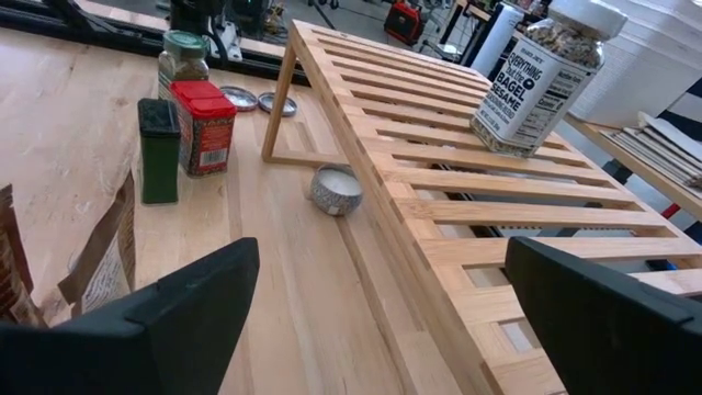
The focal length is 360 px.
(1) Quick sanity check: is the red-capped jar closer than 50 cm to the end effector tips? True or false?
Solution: True.
